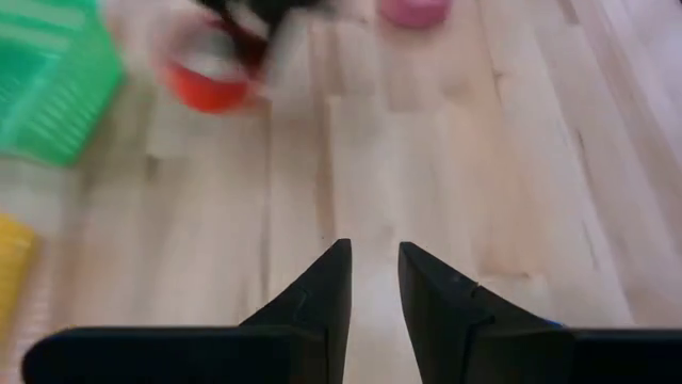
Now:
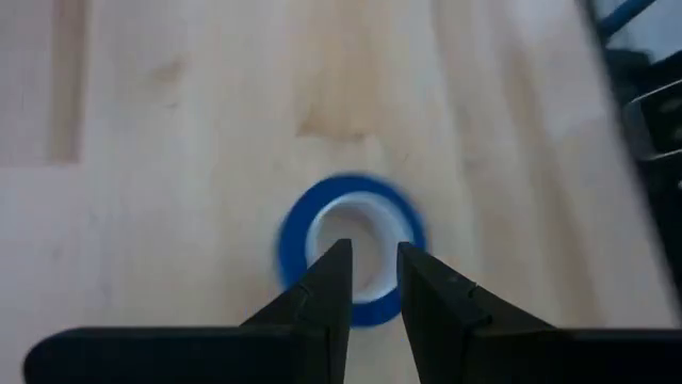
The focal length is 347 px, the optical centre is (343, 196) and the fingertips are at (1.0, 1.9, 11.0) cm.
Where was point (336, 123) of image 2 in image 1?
[507, 261]
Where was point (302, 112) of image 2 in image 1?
[479, 253]
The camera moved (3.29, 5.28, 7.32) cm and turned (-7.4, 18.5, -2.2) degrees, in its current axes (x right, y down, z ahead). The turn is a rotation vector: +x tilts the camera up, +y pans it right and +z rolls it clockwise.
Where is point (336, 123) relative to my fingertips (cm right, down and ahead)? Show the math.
Same point in image 1: (507, 261)
Lens distortion: small
With the camera's turn undone = (507, 261) rotated by (7.4, -18.5, 2.2) degrees = (381, 215)
Parallax in y = 215 - 123 = 92 px
Pixels from centre = 215 - 196 = 19 px
Depth = (focal length * move down - pixels from centre * move ahead) / parallax = (347 * 5.28 - 19 * 7.32) / 92 = (1832.16 - 139.08) / 92 = 1693.08 / 92 = 18.4 cm
Right of the camera = (x - centre x) * depth / focal length = (336 - 343) * 18.4 / 347 = -0.4 cm
Down from the camera = (y - centre y) * depth / focal length = (123 - 196) * 18.4 / 347 = -3.9 cm
Offset = (right, down, depth) - fingertips = (-0.4, -3.9, 18.4) - (1.0, 1.9, 11.0) = (-1.4, -5.8, 7.4) cm
Would the fingertips close on that exact spot? no
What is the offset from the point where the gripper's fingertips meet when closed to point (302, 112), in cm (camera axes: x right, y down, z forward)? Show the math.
Same point in image 1: (479, 253)
Lens distortion: small
With the camera's turn undone = (479, 253) rotated by (7.4, -18.5, 2.2) degrees = (358, 208)
Parallax in y = 208 - 112 = 96 px
Pixels from centre = 208 - 196 = 12 px
Depth = (focal length * move down - pixels from centre * move ahead) / parallax = (347 * 5.28 - 12 * 7.32) / 96 = (1832.16 - 87.84) / 96 = 1744.32 / 96 = 18.2 cm
Right of the camera = (x - centre x) * depth / focal length = (302 - 343) * 18.2 / 347 = -2.2 cm
Down from the camera = (y - centre y) * depth / focal length = (112 - 196) * 18.2 / 347 = -4.4 cm
Offset = (right, down, depth) - fingertips = (-2.2, -4.4, 18.2) - (1.0, 1.9, 11.0) = (-3.2, -6.3, 7.2) cm
Would the fingertips close on that exact spot? no
